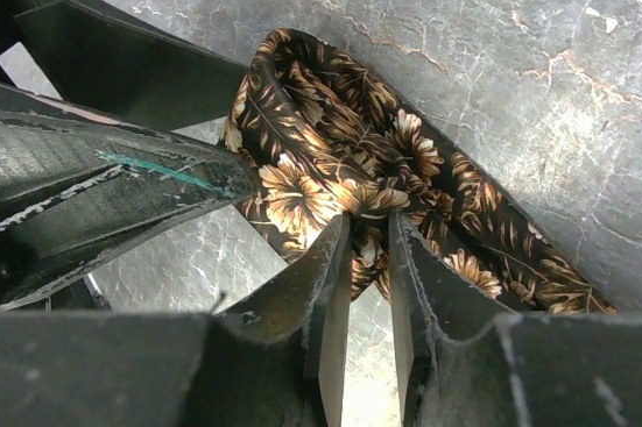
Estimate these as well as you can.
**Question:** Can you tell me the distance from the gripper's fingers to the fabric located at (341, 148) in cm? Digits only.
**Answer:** 2.4

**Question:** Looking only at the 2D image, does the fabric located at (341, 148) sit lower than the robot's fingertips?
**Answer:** no

